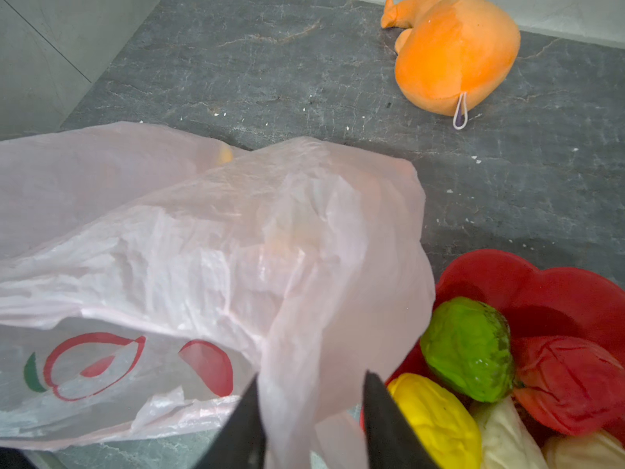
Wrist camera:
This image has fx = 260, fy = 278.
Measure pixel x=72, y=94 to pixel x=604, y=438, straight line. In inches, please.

34.2

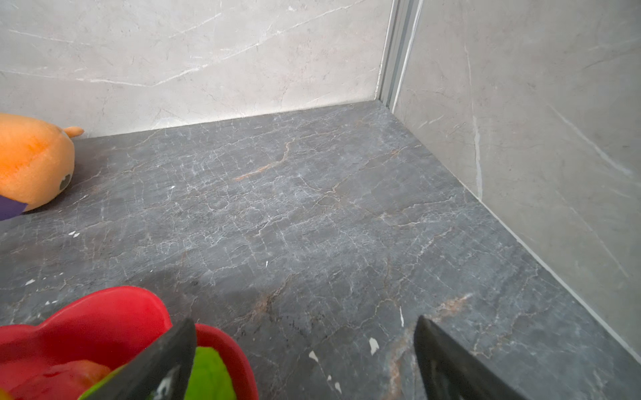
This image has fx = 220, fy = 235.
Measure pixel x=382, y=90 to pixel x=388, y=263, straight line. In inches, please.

14.9

